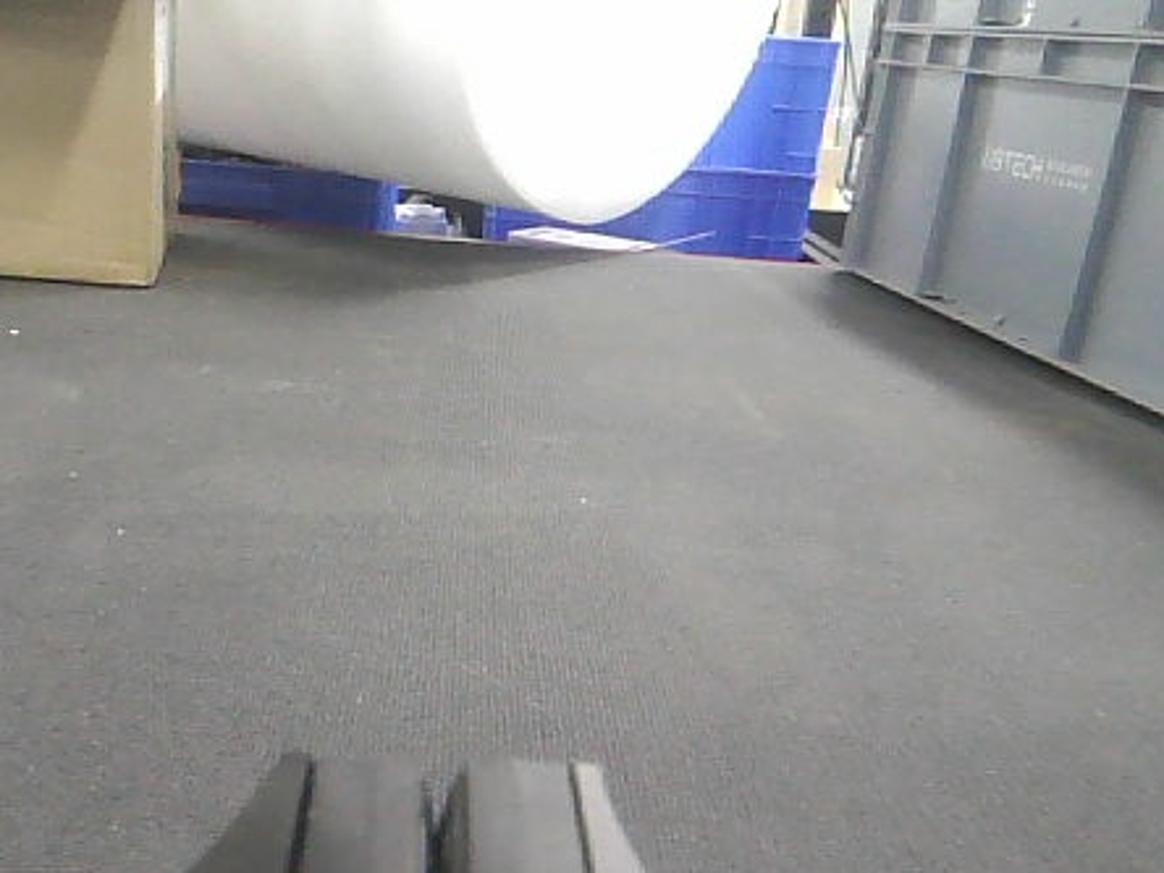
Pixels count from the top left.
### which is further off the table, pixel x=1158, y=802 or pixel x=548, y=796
pixel x=548, y=796

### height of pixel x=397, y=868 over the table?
0.151 meters

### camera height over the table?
0.208 meters

